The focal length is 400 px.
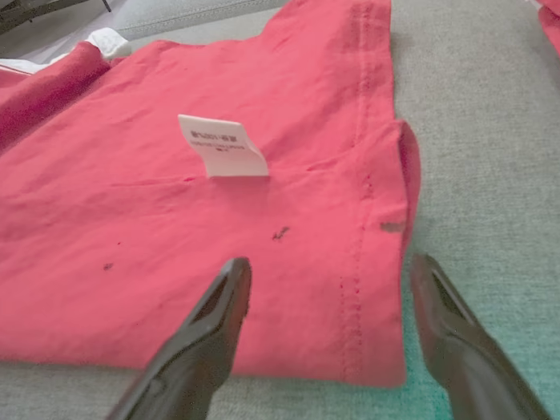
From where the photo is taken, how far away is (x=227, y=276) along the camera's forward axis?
0.101 metres

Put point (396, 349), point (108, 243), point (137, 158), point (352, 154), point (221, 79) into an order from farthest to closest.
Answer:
1. point (221, 79)
2. point (137, 158)
3. point (108, 243)
4. point (352, 154)
5. point (396, 349)

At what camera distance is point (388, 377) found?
10.9 centimetres

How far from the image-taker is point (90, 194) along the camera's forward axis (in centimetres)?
19.2

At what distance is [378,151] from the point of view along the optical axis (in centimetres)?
13.3

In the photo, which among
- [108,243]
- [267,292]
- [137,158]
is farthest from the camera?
[137,158]

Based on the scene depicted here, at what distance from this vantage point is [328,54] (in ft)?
0.702

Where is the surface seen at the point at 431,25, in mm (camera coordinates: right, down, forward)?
(95, -116, 245)

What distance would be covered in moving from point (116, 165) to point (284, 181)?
0.358 feet

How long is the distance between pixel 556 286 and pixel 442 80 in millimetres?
122

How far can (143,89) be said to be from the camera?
27.6 cm

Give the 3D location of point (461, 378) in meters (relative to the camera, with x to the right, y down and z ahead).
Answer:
(0.035, 0.033, 0.071)

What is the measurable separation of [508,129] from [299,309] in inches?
4.74

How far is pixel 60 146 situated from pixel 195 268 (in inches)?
6.23

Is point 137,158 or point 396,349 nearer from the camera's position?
point 396,349

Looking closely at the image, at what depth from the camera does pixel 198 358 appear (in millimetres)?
78

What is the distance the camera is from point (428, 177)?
157mm

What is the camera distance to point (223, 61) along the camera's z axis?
27.0 centimetres

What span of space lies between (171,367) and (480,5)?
0.286 meters

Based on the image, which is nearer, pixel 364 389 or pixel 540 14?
pixel 364 389

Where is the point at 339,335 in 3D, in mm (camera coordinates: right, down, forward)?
(17, 37, 114)

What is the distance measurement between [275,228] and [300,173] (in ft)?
0.091

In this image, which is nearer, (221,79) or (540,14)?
(540,14)
